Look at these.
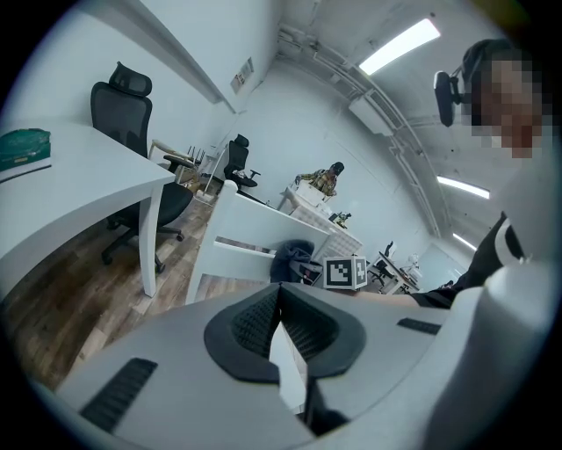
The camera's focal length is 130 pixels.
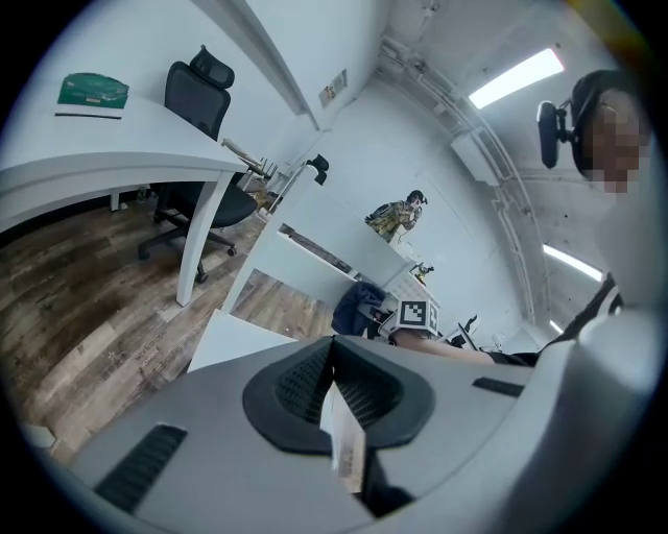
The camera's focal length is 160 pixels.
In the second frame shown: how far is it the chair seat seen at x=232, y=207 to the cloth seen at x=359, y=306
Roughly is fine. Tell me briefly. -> Roughly 0.8 m in a straight line.
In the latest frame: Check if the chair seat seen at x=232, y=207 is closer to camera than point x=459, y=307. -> Yes.
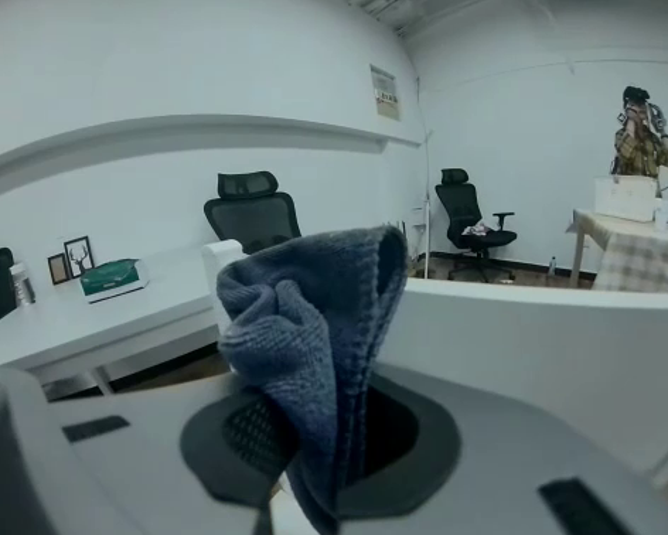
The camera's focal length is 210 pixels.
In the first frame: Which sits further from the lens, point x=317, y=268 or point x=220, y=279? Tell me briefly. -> That's point x=220, y=279.
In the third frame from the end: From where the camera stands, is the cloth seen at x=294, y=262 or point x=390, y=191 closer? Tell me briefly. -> Going with the cloth seen at x=294, y=262.
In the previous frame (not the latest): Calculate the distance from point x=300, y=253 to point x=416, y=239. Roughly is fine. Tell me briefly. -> roughly 3.0 m
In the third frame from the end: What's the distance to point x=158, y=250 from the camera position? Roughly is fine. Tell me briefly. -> Close to 0.8 m.
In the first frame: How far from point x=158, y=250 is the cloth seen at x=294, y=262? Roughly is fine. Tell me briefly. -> It comes to 1.1 m.
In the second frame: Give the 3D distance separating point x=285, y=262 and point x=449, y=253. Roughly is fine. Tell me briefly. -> Around 3.5 m.
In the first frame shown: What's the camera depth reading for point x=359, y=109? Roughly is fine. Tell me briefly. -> I'd estimate 1.8 m.
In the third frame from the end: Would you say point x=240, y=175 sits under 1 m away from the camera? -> No.
